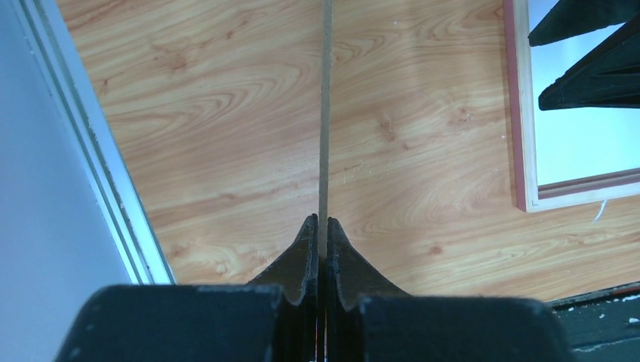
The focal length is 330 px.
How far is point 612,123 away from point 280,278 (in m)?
0.47

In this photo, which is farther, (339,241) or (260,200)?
(260,200)

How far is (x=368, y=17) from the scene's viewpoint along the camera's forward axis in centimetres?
36.1

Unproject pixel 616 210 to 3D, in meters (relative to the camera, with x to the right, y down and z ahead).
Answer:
(0.365, 0.033, 0.404)

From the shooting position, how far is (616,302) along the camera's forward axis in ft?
1.42

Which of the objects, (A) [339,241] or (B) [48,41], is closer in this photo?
(A) [339,241]

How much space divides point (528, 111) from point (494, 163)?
0.07m

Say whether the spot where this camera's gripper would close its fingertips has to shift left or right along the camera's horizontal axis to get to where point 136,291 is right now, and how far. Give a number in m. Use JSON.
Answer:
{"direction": "left", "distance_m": 0.018}

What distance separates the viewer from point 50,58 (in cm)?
38.8

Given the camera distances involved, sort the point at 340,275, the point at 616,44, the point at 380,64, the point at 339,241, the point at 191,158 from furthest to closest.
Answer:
the point at 191,158, the point at 380,64, the point at 616,44, the point at 339,241, the point at 340,275

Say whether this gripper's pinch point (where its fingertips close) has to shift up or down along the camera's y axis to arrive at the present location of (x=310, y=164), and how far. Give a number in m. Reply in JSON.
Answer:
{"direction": "up", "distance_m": 0.042}

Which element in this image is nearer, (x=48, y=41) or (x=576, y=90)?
(x=576, y=90)

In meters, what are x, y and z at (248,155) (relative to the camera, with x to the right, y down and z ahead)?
(-0.094, -0.035, 0.399)

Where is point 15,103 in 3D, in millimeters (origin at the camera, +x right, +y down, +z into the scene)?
(-353, -92, 367)

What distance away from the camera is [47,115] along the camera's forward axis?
0.40 meters

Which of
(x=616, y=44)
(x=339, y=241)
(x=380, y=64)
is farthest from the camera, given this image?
(x=380, y=64)

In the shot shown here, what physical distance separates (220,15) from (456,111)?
0.29 m

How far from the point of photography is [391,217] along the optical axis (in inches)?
16.25

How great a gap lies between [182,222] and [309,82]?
0.786ft

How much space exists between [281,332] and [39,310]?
457mm

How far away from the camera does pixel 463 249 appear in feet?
1.38

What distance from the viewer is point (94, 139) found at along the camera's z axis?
420 millimetres

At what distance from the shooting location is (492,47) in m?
0.36

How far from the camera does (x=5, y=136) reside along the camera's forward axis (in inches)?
13.79

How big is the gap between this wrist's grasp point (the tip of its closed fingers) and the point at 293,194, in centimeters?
26.2

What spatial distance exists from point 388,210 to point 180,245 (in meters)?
0.28

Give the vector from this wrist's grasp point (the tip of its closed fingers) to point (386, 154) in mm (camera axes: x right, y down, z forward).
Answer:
(74, -54, 246)
